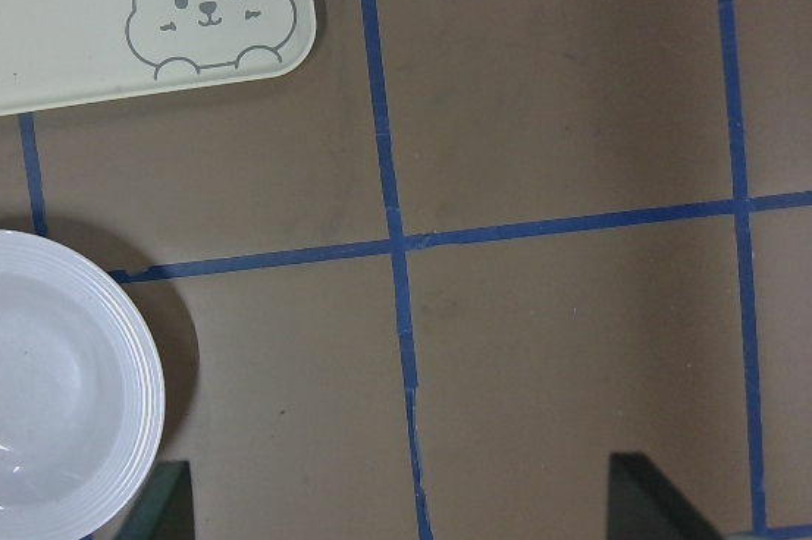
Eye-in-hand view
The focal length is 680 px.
In this image, is the plate seen at (16,373) less than 19 cm from the tips of the fingers? Yes or no?
No.

